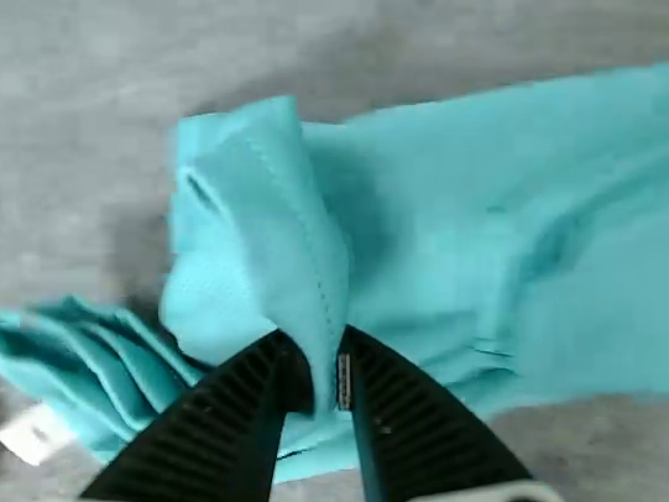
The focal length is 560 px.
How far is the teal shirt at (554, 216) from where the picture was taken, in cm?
Looks like 15.9 cm.

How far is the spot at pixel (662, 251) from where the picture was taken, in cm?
Looks like 15.9 cm.

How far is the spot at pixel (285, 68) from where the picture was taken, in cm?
Looks like 15.8 cm.

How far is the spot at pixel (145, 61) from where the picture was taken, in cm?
Looks like 15.7 cm.

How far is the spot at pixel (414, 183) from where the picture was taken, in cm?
Looks like 16.1 cm.

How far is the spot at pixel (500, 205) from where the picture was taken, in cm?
Looks like 16.0 cm.

